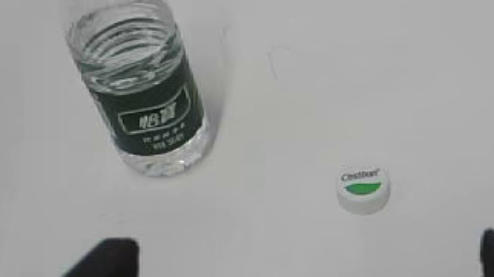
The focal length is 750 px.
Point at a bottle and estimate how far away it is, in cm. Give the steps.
Pixel: (128, 42)
Edges: (72, 60), (173, 14)
Apparent size = sqrt((173 - 72)^2 + (60 - 14)^2) = 111 px
Actual size: about 5.8 cm
Distance = focal length * actual size / apparent size = 750 * 5.8 / 111 = 39.2 cm
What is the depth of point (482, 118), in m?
0.479
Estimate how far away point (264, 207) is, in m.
0.447
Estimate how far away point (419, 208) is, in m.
0.435
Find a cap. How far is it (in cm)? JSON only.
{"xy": [364, 189], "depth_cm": 43.3}
